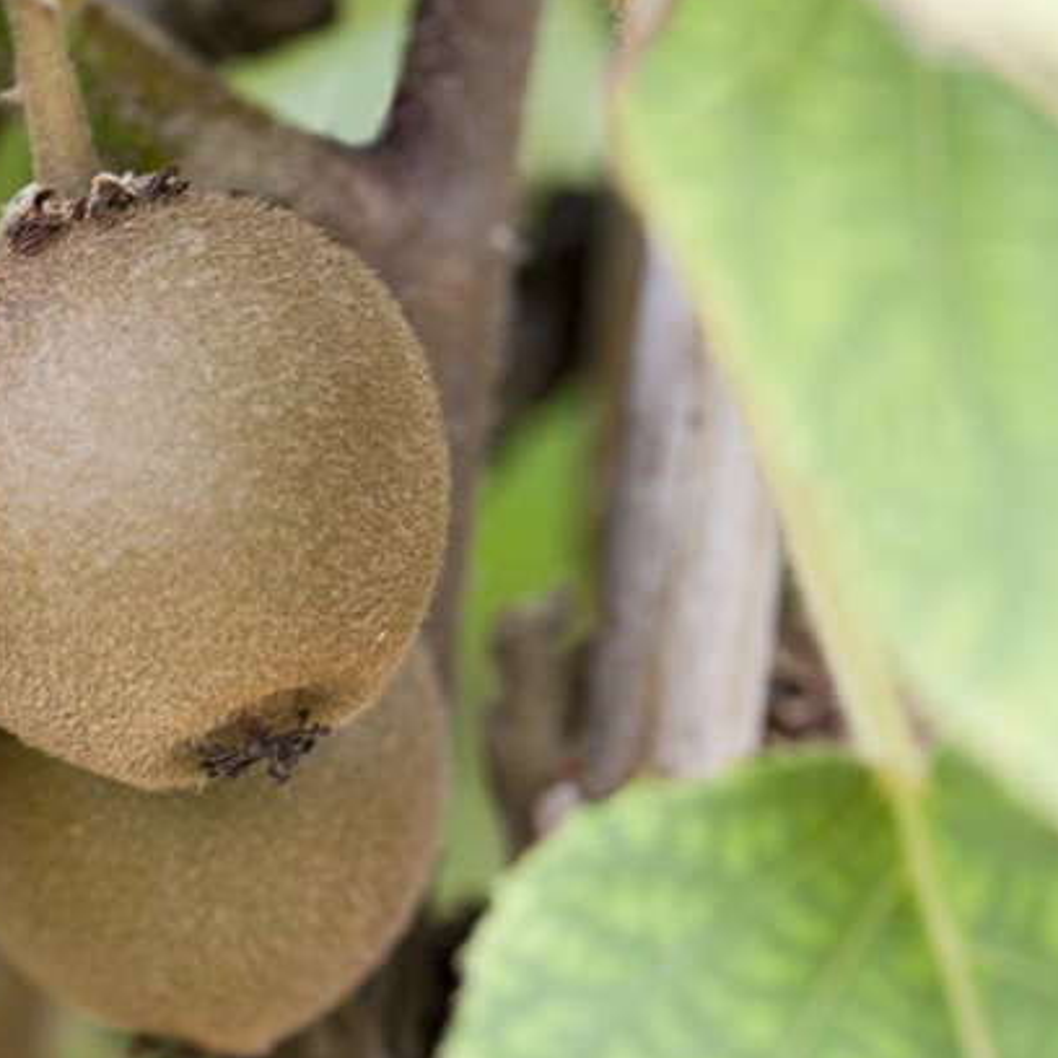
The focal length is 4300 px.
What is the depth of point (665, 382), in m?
0.47
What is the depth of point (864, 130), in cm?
32.1
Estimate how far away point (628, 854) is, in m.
0.34
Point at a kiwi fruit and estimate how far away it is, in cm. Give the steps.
Position in the image: (164, 481)
Endpoints: (81, 200), (247, 771)
Size in the image = √((247 - 81)² + (771 - 200)²) = 595 px
Physical size ≈ 5.1 cm
Distance = focal length · physical size / size in the image = 4300 · 5.1 / 595 = 36.9 cm
